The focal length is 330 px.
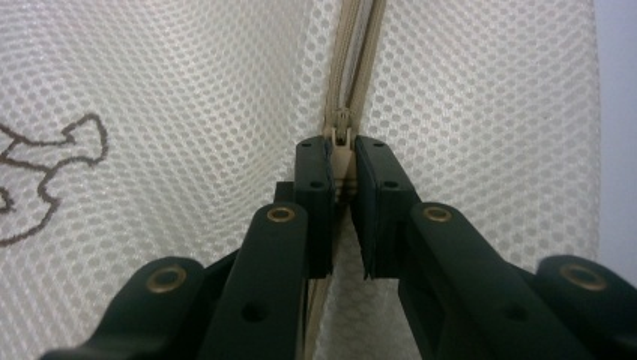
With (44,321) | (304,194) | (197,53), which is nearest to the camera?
(304,194)

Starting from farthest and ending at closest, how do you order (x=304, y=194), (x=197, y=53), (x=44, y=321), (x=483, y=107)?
(x=197, y=53) → (x=483, y=107) → (x=44, y=321) → (x=304, y=194)

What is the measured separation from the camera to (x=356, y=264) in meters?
0.099

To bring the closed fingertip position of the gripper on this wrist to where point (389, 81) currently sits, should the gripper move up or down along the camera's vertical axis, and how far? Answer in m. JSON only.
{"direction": "up", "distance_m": 0.029}

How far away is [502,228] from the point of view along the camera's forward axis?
0.350 feet

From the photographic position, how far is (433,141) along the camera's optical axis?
4.39 inches

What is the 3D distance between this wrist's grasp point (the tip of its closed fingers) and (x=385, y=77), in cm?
3.6

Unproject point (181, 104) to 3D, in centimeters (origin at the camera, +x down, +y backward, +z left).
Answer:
(-3.1, -13.3, 5.6)

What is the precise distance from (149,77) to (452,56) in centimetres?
12.2

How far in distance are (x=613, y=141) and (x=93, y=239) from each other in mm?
181

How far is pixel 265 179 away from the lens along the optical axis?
0.110 m

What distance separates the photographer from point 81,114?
0.398 ft

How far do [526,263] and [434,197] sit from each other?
3.4cm

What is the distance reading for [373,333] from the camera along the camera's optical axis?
3.80 inches

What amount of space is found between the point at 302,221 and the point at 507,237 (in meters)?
0.074

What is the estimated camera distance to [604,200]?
0.108 metres

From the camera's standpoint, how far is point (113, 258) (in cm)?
10.5

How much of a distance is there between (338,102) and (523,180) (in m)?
0.069

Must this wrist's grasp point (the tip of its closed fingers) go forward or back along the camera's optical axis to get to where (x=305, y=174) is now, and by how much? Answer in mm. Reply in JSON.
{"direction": "back", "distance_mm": 24}

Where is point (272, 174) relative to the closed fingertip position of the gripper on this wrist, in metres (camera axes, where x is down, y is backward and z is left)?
(0.003, -0.001, 0.020)

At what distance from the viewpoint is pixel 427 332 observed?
68 millimetres

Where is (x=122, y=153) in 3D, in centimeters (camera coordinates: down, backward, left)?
(-1.0, -12.1, 7.3)

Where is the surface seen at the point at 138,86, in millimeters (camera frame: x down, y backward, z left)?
(-38, -131, 73)

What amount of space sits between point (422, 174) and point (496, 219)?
0.096ft

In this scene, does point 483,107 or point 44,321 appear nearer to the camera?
point 44,321

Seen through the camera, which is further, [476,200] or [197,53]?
[197,53]
